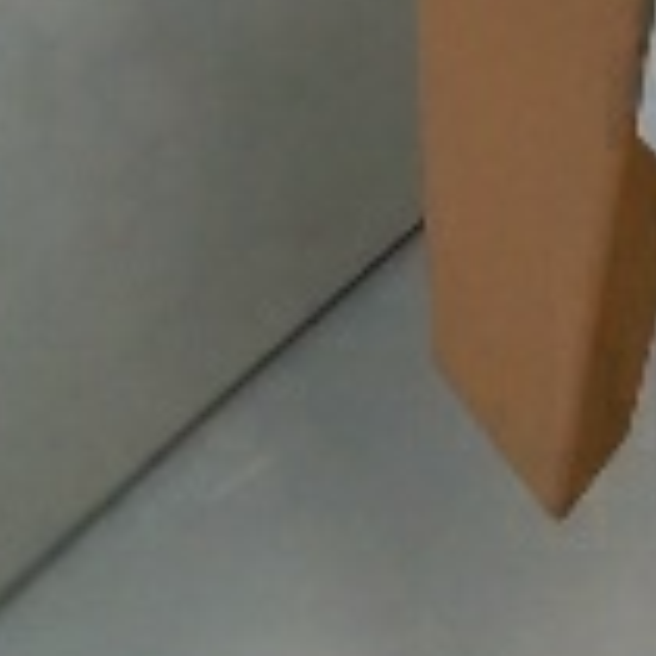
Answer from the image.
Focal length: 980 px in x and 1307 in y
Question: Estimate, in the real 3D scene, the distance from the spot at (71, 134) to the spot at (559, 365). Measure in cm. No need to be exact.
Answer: My estimate is 27 cm.

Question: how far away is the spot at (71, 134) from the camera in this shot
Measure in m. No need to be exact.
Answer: 0.41 m.

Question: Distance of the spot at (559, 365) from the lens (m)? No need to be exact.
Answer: 0.20 m.

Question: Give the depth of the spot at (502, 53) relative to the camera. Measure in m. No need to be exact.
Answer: Around 0.15 m.

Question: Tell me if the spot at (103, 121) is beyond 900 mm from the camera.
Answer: No.

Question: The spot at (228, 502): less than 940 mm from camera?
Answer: Yes.

